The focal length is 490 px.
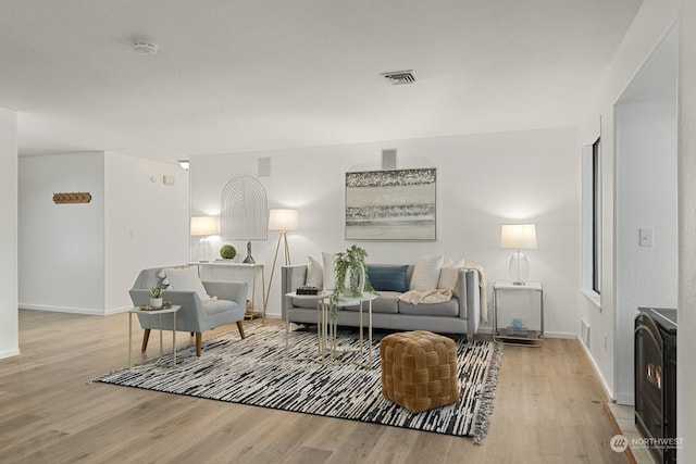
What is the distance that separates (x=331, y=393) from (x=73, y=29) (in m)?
2.92

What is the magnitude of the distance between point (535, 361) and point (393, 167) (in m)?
2.90

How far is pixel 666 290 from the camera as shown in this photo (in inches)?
120

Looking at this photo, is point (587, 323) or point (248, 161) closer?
point (587, 323)

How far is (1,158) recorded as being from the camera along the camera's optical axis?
186 inches

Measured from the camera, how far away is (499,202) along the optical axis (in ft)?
19.0

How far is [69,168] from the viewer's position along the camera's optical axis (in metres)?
7.34

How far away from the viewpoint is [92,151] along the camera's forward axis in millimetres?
7117

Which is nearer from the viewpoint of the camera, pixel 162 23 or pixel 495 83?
pixel 162 23

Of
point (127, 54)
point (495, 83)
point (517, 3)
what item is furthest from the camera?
point (495, 83)

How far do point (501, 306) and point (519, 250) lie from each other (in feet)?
2.26

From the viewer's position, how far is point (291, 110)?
4766mm

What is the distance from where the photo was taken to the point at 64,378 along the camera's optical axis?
157 inches

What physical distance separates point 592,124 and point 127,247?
6515mm

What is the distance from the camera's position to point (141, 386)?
148 inches

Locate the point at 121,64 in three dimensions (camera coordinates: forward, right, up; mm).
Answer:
(3496, -1630, 1204)

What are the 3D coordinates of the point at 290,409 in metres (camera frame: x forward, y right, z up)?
(3.28, -0.39, -1.20)

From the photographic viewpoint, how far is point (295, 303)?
5840 mm

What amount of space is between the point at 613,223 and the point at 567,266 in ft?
8.15

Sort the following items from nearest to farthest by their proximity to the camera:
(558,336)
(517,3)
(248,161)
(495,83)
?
(517,3) → (495,83) → (558,336) → (248,161)

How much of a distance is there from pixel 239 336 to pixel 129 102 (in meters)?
2.74

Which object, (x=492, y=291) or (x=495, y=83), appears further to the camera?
(x=492, y=291)

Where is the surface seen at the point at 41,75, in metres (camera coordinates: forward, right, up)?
(3.75, -2.36, 1.21)
